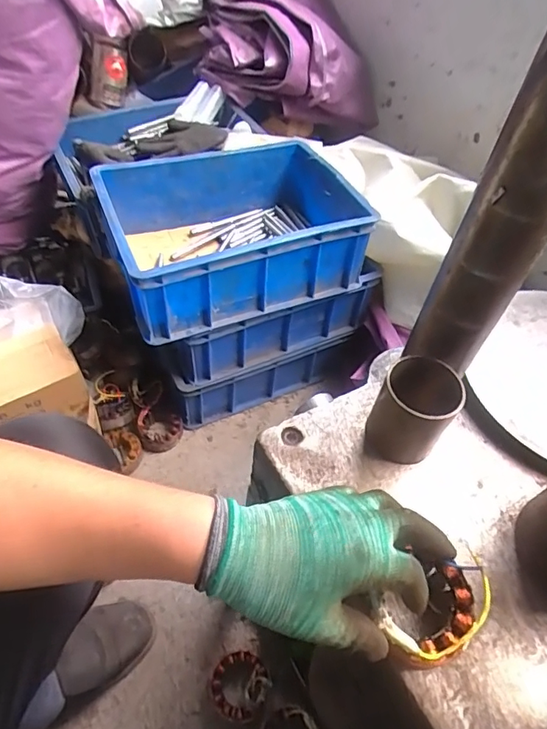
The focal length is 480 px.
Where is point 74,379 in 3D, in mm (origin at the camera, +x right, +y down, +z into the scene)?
(-319, 24, 769)

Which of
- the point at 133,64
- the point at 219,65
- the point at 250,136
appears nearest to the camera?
the point at 250,136

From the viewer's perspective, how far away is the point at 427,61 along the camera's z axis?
3.333ft

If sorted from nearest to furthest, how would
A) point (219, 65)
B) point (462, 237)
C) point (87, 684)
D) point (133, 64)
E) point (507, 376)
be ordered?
1. point (462, 237)
2. point (507, 376)
3. point (87, 684)
4. point (219, 65)
5. point (133, 64)

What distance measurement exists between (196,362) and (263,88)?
0.605 meters

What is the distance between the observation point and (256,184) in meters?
0.893

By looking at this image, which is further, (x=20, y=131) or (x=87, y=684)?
(x=20, y=131)

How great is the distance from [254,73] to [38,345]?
698 mm

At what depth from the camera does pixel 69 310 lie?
808 millimetres

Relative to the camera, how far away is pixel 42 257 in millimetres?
1138

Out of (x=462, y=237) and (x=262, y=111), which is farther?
(x=262, y=111)

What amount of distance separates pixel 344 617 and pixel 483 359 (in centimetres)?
32.8

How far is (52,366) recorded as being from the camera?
2.470 feet

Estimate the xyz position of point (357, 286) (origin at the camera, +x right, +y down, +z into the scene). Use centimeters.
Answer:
(15.1, -13.9, 86.2)

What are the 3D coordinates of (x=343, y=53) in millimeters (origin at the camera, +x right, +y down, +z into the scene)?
(148, -657, 1015)

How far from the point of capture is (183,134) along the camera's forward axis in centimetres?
98.1

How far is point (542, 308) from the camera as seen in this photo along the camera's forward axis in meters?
0.595

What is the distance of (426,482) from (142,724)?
561 millimetres

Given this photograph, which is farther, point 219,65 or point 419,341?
point 219,65

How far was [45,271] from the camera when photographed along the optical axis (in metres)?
1.141

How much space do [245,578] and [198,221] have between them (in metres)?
0.775

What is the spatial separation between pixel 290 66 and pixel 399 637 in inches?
38.00

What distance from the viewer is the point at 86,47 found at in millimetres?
1220
